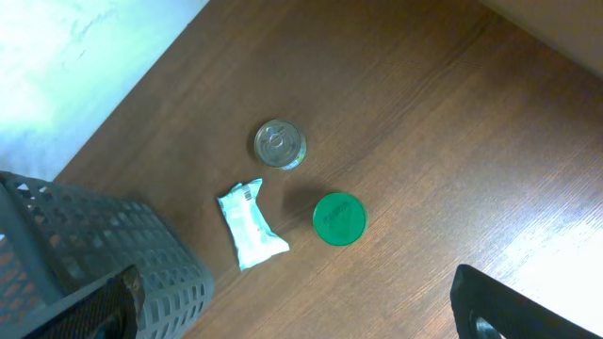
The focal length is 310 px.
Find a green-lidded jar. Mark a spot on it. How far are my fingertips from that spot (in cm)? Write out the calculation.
Where the fingertips would meet: at (298, 280), depth ≈ 9.5 cm
Green-lidded jar: at (340, 219), depth ≈ 37.5 cm
Ahead = object depth − fingertip depth = 37.5 − 9.5 = 28.0 cm
Right of the fingertips ≈ 5.1 cm
Down from the fingertips ≈ 2.8 cm
Straight-line distance = √(ahead² + right² + down²) = √(28.0² + 5.1² + 2.8²) = 28.6 cm
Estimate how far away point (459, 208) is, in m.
0.42
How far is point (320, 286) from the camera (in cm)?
45.0
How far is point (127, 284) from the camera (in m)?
0.09
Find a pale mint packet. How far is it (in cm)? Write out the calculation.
Pixel: (258, 244)
Opposite edges: (235, 185), (265, 259)
Size in pixels = √((265 − 235)² + (259 − 185)²) = 80 px
Physical size ≈ 12.2 cm
Distance from the camera = focal length × physical size ÷ size in pixels = 310 × 12.2 ÷ 80 = 47.3 cm
